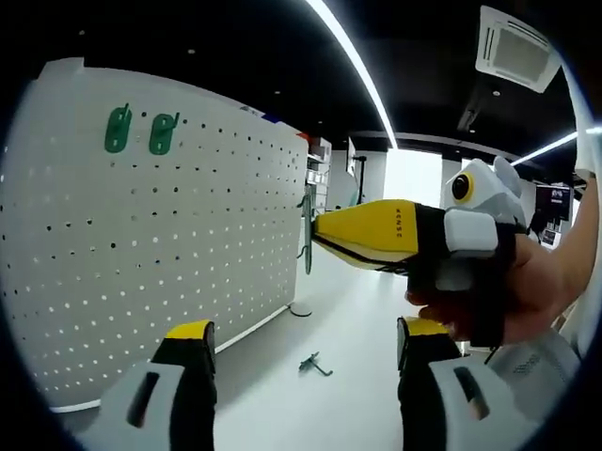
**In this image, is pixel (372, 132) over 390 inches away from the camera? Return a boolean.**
false

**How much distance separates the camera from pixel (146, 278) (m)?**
Roughly 0.161 meters from the viewpoint.

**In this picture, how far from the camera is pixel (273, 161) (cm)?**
I'd estimate 31.1 centimeters.

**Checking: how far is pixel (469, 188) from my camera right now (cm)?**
It's about 11.7 centimeters away.

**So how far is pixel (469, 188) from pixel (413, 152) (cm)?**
567.6 centimeters or so.

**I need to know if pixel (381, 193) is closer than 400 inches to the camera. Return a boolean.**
true

